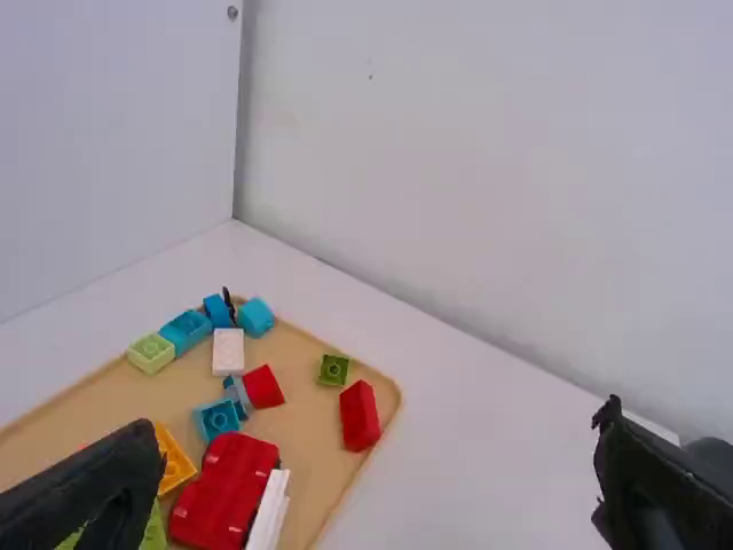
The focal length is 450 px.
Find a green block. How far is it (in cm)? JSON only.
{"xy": [332, 368], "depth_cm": 49.8}
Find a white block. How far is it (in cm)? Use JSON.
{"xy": [229, 352], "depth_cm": 48.7}
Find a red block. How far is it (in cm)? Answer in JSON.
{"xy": [360, 417], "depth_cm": 43.6}
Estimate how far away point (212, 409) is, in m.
0.409
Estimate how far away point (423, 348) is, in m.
0.588
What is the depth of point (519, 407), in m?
0.539
